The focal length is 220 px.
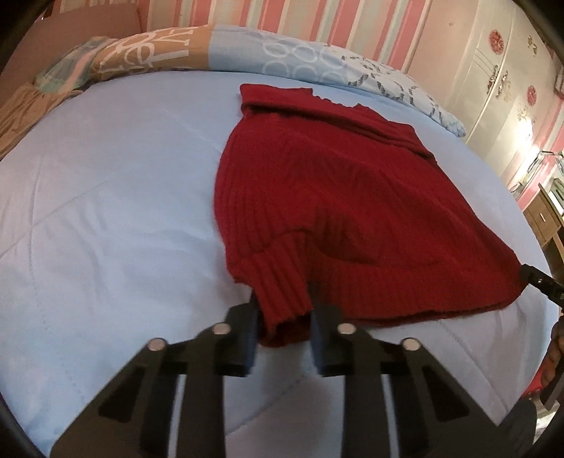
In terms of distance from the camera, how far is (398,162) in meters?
0.30

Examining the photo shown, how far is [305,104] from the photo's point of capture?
0.34m

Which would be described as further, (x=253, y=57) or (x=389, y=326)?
(x=253, y=57)

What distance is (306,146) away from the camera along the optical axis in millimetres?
238

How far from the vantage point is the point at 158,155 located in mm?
215

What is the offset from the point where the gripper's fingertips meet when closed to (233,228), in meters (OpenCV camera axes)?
(-0.032, -0.037, 0.014)

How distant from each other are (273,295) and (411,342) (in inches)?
2.60

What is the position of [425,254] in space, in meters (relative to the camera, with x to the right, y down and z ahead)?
(0.137, 0.023, 0.173)

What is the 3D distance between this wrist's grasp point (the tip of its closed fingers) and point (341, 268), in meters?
0.04

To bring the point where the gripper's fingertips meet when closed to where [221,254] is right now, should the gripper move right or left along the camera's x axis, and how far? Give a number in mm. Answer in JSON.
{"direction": "left", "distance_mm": 44}

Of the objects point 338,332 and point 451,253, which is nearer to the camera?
point 338,332

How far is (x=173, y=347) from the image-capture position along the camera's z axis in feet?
0.21

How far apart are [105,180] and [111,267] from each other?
0.386ft

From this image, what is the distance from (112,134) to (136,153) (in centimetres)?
10.7

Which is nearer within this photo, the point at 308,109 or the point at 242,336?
the point at 242,336

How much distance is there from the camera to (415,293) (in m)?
0.14

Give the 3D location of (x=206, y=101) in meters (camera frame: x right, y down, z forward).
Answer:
(-0.151, -0.258, 0.356)

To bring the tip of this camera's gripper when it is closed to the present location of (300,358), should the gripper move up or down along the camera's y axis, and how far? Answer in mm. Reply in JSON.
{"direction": "down", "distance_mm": 43}

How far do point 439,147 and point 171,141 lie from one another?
2.288ft

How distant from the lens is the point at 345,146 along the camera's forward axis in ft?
0.95

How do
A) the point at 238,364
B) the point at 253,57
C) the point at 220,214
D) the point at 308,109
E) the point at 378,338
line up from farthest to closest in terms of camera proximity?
the point at 253,57 > the point at 308,109 > the point at 220,214 > the point at 378,338 > the point at 238,364

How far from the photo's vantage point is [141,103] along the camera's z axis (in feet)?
1.08

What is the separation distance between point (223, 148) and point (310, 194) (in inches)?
5.33

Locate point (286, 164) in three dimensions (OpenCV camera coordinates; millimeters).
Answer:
(5, -67, 211)

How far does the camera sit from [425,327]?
0.453ft

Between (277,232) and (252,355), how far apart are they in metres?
0.08

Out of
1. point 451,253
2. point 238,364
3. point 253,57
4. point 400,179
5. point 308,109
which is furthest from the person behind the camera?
point 253,57
